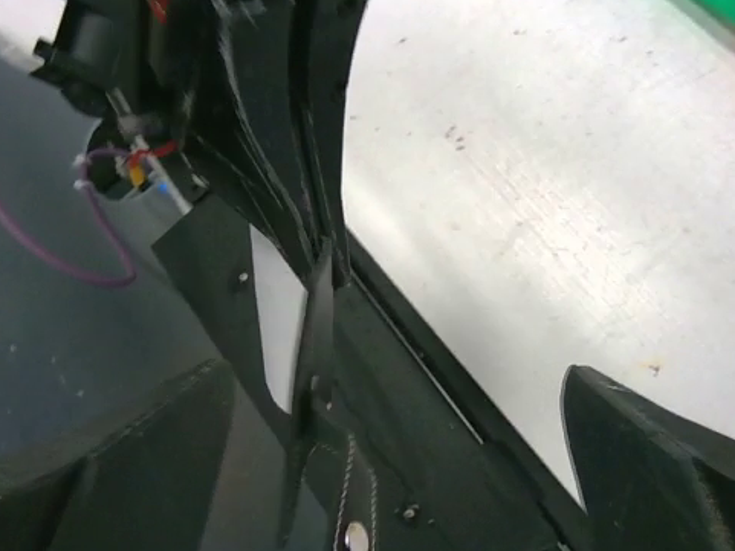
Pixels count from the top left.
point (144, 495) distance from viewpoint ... 10.3 centimeters
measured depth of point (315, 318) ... 22.5 centimeters
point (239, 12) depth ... 16.7 centimeters
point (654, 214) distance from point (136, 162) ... 44.4 centimeters
